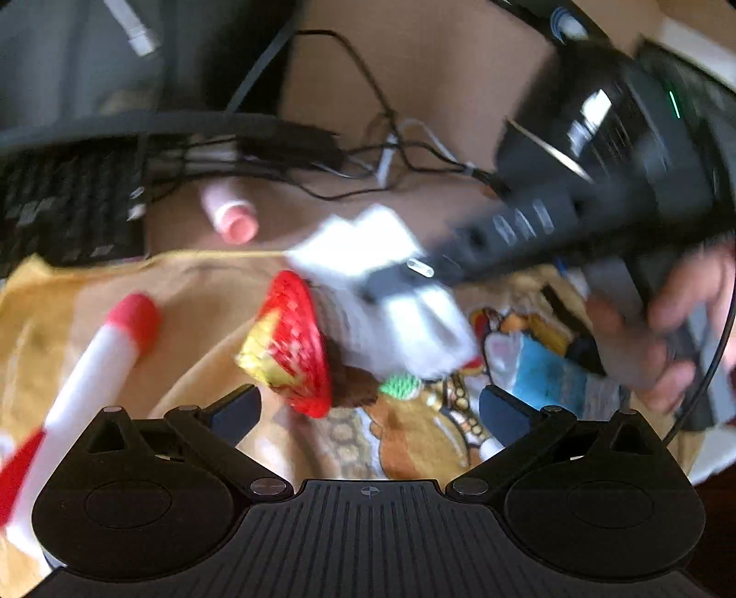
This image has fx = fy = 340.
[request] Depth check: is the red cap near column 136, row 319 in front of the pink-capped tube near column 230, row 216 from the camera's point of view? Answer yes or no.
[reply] Yes
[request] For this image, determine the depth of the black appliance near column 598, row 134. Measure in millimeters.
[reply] 286 millimeters
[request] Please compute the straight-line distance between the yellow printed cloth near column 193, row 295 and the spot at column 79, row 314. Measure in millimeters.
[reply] 88 millimeters
